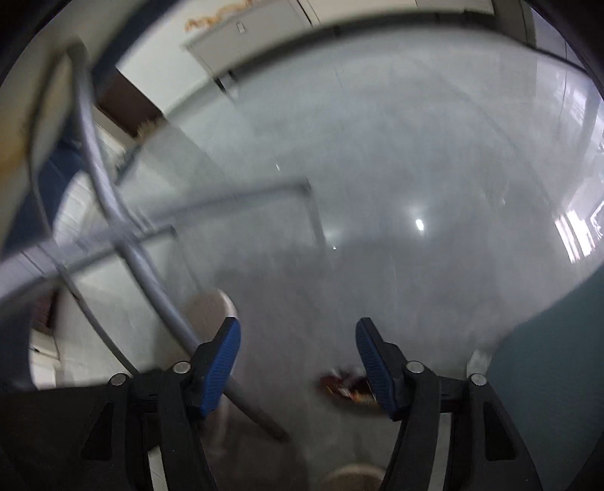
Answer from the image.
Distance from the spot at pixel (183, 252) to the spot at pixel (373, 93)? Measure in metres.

around 0.629 m

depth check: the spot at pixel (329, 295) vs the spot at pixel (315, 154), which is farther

the spot at pixel (315, 154)

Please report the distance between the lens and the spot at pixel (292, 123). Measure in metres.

around 0.537 m

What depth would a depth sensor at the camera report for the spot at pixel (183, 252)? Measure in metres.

around 0.514 m

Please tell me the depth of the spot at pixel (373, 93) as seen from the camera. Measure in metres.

around 0.464 m

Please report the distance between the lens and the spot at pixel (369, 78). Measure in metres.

around 0.504 m

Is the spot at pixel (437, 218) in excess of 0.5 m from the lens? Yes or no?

no

